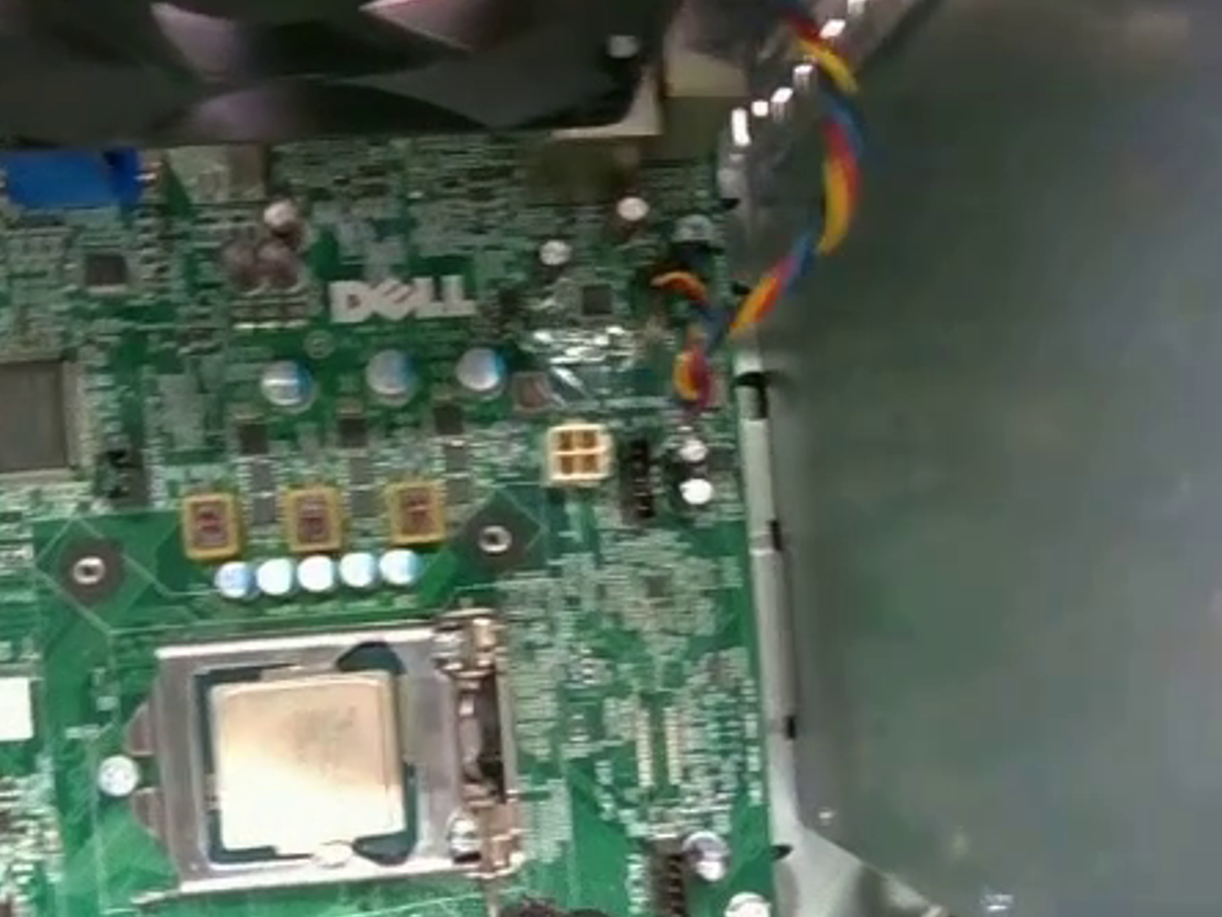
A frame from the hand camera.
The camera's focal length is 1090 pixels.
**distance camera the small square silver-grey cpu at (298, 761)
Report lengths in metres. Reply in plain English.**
The scene depth at the small square silver-grey cpu at (298, 761) is 0.199 m.

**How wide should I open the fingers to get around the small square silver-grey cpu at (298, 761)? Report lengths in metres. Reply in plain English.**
The small square silver-grey cpu at (298, 761) has a width of 0.034 m.

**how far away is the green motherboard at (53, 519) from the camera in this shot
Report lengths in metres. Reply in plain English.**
The green motherboard at (53, 519) sits 0.200 m from the camera.

